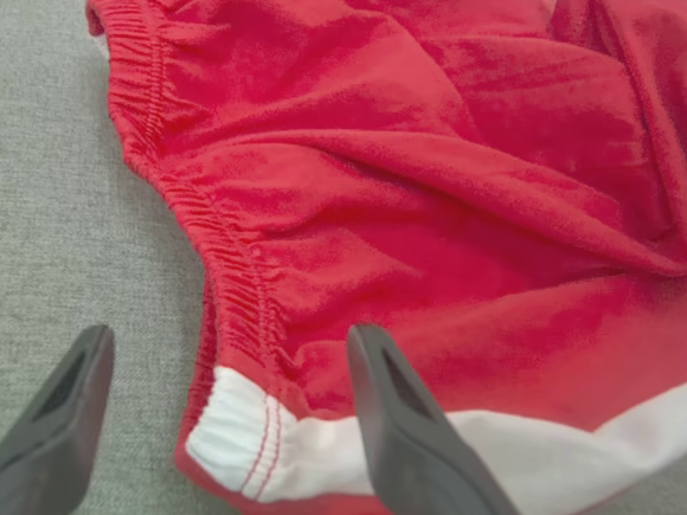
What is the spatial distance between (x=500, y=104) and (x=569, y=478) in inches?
5.52

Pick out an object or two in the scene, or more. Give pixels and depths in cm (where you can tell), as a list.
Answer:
- white hem band (283, 451)
- red shorts (437, 173): 18.9 cm

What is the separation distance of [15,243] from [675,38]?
0.24 m

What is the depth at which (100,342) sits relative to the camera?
0.303 feet

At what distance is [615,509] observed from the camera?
0.568 ft

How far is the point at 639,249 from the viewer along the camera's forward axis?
0.21m

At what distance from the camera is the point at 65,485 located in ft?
0.24

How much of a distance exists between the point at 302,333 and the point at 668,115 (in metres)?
0.17

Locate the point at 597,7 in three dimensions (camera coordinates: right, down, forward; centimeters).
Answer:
(9.5, -9.5, 25.3)

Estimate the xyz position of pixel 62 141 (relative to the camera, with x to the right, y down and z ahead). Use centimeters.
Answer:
(-9.8, -4.2, 19.2)

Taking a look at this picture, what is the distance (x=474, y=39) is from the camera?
23.9 centimetres

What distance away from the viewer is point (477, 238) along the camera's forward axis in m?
0.20

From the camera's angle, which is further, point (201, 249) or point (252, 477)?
point (201, 249)

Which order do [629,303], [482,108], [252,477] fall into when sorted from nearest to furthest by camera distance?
1. [252,477]
2. [629,303]
3. [482,108]

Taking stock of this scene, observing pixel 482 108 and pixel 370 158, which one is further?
pixel 482 108

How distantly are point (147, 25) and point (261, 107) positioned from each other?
4.7 cm

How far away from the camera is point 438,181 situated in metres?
0.19

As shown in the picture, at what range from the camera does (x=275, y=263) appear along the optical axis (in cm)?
15.6
